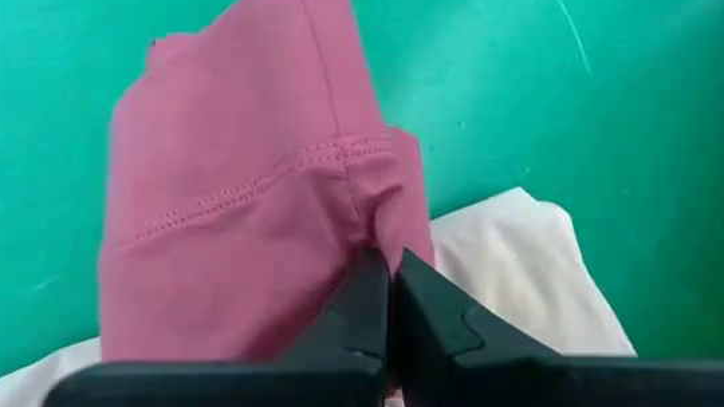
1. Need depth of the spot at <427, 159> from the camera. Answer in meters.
0.200 m
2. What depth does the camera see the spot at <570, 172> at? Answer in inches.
8.7 in
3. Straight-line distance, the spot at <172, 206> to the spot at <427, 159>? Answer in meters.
0.119 m
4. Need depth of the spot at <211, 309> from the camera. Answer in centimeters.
10.7 cm
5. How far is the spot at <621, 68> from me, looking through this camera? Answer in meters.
0.235 m
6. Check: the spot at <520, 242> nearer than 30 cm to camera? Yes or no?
yes
